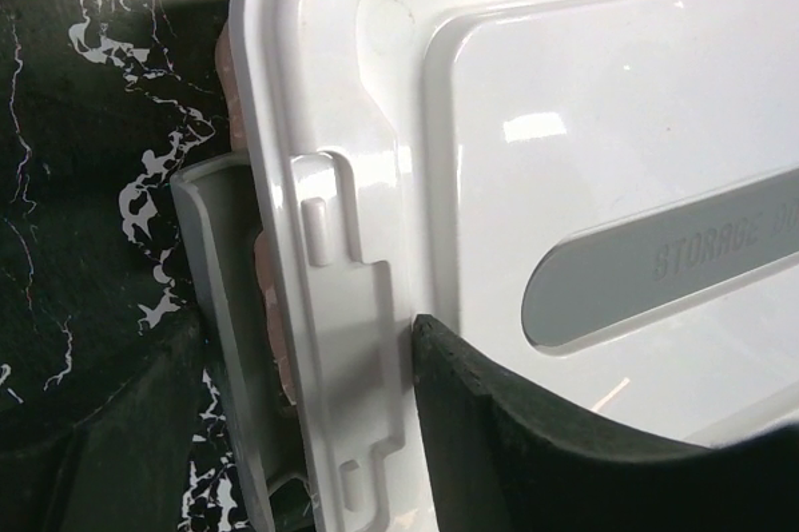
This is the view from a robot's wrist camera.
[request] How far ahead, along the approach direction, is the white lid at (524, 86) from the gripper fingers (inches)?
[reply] roughly 1.4 inches
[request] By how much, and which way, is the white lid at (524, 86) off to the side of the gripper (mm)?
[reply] right by 51 millimetres
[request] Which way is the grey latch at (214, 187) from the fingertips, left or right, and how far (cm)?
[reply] left by 2.1 centimetres
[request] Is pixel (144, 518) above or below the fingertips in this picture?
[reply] below
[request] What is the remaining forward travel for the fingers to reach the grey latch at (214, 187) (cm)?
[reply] roughly 1.3 centimetres
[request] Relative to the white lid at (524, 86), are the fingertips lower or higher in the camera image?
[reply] lower
